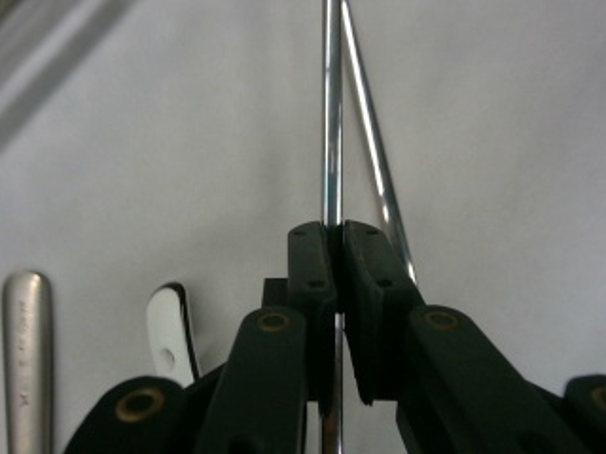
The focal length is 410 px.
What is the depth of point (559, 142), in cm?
13.5
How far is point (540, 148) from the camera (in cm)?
13.4
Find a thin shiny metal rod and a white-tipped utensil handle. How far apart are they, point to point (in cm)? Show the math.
Thin shiny metal rod: pixel (389, 205), depth ~ 13.0 cm
White-tipped utensil handle: pixel (27, 288), depth ~ 12.0 cm
Gap in the image plane ~ 11.1 cm
Depth gap = 13.0 - 12.0 = 1.0 cm
Distance = sqrt(gap in the image plane**2 + depth gap**2) = sqrt(11.1**2 + 1.0**2) = 11.1 cm
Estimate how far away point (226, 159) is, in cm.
12.7
